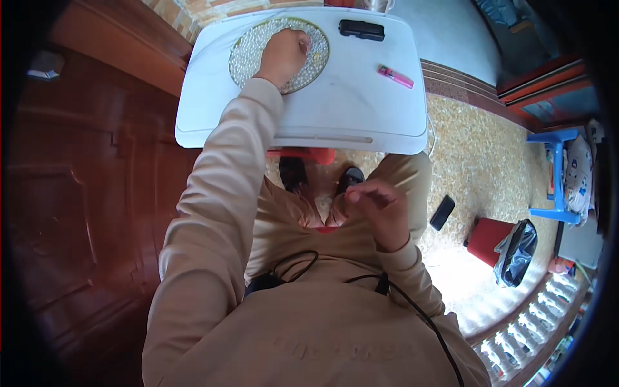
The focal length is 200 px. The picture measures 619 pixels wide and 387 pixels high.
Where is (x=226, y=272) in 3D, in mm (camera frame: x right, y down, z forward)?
(-92, 93, 193)

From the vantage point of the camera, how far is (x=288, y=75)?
275 millimetres

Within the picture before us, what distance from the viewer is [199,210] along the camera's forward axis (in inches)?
8.32

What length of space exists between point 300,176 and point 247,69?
20.80 inches

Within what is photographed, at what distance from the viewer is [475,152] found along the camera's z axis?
2.590 feet

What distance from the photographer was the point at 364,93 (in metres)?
0.36

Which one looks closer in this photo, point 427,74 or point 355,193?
point 355,193

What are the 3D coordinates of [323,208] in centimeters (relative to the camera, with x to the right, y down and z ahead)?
(6.7, 8.8, 87.9)

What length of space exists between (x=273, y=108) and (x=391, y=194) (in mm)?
216

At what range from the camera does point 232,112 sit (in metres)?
0.25

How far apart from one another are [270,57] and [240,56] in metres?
0.17

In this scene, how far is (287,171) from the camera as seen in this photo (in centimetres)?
81.6

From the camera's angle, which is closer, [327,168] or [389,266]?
[389,266]

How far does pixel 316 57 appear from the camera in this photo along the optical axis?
1.190 ft

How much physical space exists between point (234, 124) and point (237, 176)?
0.239 feet

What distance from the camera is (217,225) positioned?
0.698 feet

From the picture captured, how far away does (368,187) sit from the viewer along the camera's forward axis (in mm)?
273

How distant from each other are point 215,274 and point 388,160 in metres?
0.47

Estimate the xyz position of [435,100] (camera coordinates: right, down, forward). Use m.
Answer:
(0.658, -0.458, 0.798)

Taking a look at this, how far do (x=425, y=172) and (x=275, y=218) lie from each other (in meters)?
0.39
